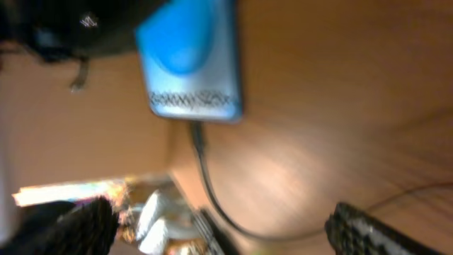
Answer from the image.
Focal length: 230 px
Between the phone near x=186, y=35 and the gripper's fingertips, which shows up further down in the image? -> The gripper's fingertips
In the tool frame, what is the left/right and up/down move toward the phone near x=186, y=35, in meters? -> Left by 0.023 m and up by 0.064 m
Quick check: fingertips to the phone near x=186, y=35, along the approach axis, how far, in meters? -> 0.072 m
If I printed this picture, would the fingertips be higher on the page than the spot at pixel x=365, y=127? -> No
